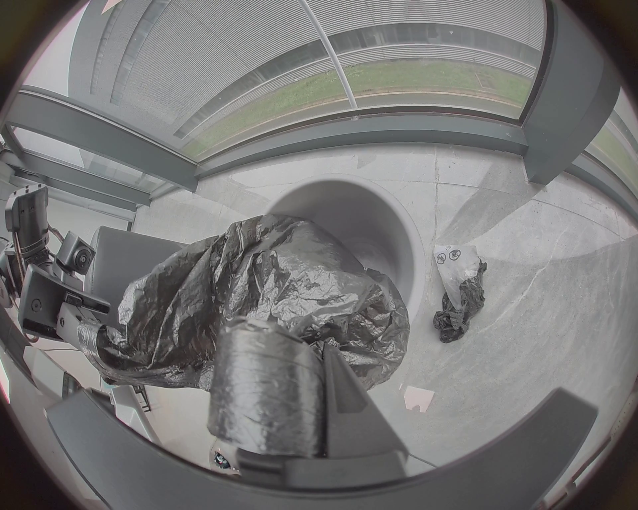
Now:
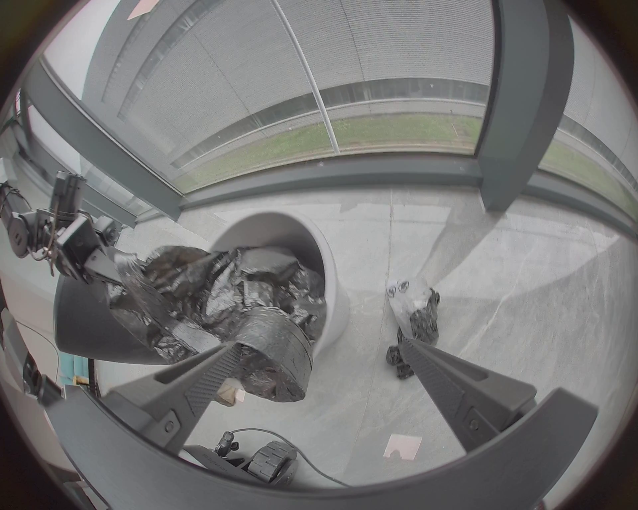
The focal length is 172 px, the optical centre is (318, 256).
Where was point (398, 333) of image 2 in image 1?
[443, 298]
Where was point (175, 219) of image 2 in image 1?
[193, 190]
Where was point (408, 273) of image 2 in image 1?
[454, 239]
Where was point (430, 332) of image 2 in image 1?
[478, 301]
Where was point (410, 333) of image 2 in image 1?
[458, 300]
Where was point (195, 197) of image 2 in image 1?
[210, 165]
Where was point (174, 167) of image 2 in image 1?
[179, 137]
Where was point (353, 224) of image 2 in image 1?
[396, 185]
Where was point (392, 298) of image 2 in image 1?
[441, 265]
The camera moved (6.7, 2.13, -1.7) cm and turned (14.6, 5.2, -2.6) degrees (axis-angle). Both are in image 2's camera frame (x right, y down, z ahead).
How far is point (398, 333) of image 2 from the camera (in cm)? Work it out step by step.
In image 1: (443, 298)
Lens distortion: too large to triangulate
Estimated depth: about 30.7 cm
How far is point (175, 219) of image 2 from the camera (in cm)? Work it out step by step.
In image 1: (193, 190)
Lens distortion: too large to triangulate
Estimated depth: about 81.9 cm
